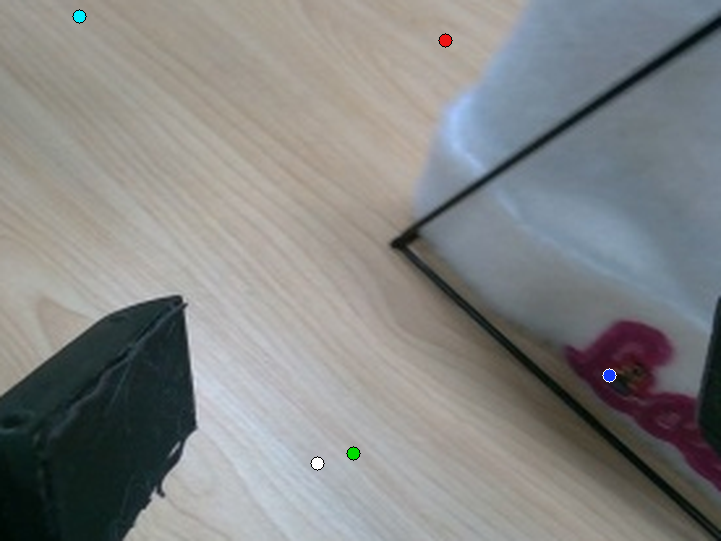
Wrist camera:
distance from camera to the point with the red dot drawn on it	37 cm
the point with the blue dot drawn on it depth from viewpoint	20 cm
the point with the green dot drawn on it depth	19 cm
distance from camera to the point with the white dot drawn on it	19 cm
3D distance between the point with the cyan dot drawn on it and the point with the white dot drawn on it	30 cm
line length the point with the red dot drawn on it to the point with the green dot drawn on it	28 cm
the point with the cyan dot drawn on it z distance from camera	34 cm
